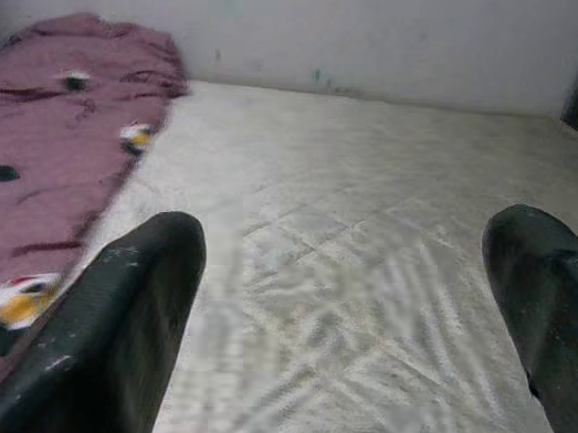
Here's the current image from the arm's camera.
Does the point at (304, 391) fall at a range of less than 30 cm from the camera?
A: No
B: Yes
A
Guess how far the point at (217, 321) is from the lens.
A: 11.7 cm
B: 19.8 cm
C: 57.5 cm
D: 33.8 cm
C
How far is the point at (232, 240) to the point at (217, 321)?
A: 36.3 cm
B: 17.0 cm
B
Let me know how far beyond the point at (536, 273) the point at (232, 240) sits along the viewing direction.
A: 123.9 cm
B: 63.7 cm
B
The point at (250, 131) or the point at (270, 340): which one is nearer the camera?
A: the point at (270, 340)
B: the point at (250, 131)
A
